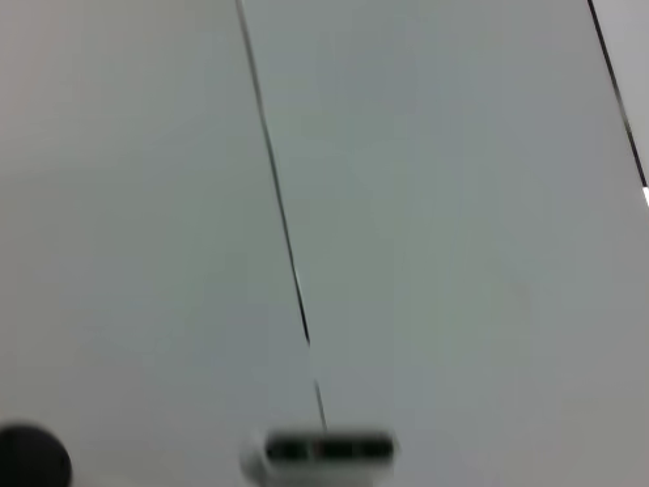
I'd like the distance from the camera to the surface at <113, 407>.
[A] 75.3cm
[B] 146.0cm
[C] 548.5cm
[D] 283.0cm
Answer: [A]
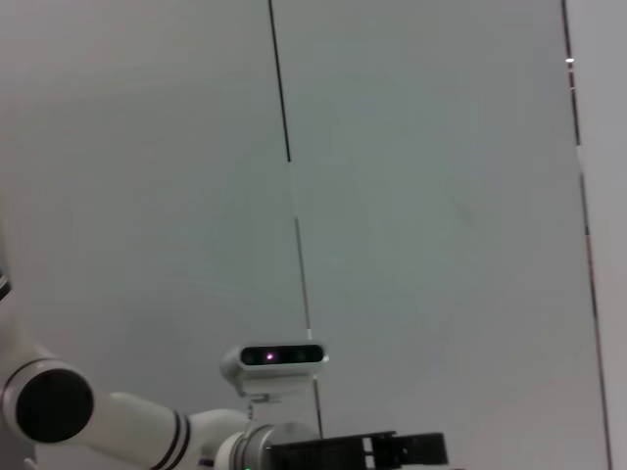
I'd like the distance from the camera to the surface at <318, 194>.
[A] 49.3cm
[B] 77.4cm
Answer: [B]
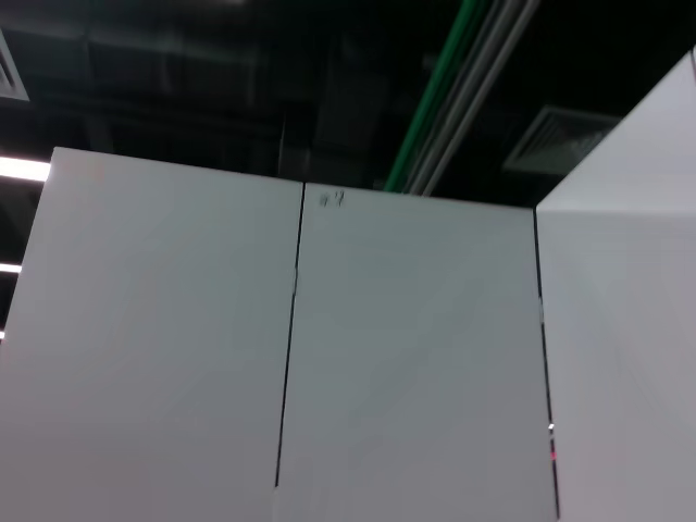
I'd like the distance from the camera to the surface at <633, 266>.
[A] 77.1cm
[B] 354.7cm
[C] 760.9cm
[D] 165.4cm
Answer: [A]
